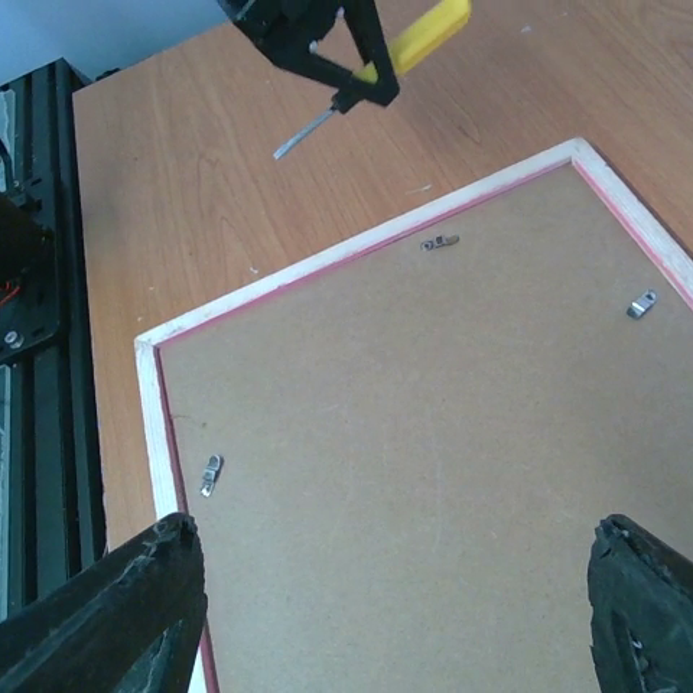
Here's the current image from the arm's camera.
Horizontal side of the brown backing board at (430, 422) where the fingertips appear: left
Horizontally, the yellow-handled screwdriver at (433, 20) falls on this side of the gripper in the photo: right
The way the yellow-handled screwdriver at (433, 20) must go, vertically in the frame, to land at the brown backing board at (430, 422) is down.
